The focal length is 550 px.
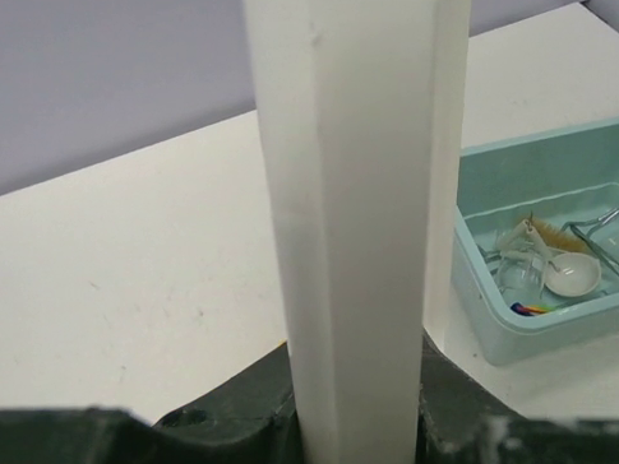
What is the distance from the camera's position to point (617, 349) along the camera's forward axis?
56.7 centimetres

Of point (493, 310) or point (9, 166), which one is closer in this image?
point (493, 310)

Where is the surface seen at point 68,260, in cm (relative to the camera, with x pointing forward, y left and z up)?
(70.0, 28.3, -3.5)

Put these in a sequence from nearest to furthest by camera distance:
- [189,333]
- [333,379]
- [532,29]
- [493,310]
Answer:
[333,379]
[493,310]
[189,333]
[532,29]

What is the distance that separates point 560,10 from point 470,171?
55.9 centimetres

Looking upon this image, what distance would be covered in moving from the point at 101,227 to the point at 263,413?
69.7 cm

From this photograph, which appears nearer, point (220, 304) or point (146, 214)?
point (220, 304)

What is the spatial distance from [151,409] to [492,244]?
1.405 ft

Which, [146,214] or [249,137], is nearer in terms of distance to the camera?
[146,214]

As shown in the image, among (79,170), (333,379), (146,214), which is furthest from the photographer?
(79,170)

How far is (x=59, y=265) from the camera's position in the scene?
69.6cm

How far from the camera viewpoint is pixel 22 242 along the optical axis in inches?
28.39

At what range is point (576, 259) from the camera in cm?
63.1

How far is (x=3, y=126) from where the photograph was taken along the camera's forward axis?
2.316ft

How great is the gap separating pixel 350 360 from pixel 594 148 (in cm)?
63.0

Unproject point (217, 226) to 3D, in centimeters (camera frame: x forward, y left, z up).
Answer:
(71.3, 11.1, 0.7)

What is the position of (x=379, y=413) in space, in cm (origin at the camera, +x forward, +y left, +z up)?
(7.0, -0.9, -2.4)

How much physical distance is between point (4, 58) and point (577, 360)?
703 millimetres

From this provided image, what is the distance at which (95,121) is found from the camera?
751mm

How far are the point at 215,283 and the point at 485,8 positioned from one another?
24.53 inches

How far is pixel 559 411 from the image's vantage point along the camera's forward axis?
0.536 m

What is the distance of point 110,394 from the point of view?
0.595 metres

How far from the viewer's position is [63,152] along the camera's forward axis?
0.766m
